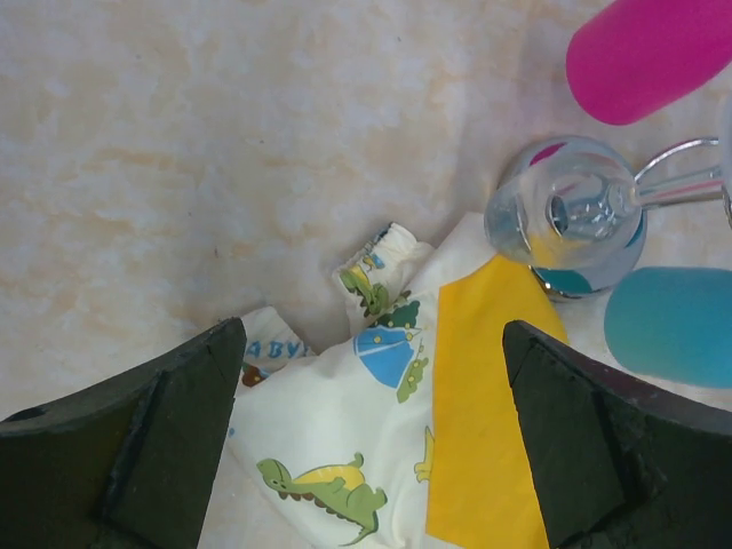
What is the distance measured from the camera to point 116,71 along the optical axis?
0.317 m

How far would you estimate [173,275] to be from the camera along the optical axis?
12.77 inches

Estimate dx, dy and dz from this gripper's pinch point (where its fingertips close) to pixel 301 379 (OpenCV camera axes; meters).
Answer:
(-0.045, 0.046, 0.130)

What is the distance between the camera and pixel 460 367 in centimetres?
32.6

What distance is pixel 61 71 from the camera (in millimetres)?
309

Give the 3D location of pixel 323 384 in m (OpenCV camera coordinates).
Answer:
(-0.031, 0.069, 0.281)

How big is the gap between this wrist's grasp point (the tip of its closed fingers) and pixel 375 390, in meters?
0.159

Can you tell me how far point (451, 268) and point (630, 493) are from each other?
0.261 metres

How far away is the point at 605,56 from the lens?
0.285 meters

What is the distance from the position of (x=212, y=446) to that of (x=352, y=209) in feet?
0.836

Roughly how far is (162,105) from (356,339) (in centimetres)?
22.0

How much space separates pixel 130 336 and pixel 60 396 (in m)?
0.060

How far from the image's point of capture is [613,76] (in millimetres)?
287

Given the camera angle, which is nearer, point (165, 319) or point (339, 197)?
point (165, 319)

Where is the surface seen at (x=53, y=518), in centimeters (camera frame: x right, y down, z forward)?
(-4.7, 3.6, 6.6)

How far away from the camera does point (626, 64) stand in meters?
0.276

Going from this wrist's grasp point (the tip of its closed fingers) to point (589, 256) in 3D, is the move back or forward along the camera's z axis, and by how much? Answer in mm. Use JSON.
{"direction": "forward", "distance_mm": 105}

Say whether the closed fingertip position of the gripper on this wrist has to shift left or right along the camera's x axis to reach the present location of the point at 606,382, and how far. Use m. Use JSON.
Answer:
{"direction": "right", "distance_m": 0.048}

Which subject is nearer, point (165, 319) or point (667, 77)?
point (667, 77)

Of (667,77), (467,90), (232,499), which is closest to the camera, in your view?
(667,77)

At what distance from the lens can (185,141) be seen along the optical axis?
12.88 inches

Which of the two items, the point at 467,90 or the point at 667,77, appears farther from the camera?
the point at 467,90

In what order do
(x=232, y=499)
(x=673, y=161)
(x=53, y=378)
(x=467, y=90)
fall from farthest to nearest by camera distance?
1. (x=673, y=161)
2. (x=467, y=90)
3. (x=232, y=499)
4. (x=53, y=378)

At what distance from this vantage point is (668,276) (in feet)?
0.954

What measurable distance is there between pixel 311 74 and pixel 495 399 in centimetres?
28.5

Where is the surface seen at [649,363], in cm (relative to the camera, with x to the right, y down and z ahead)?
(18.4, 5.8, 29.4)

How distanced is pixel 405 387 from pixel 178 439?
0.757 feet
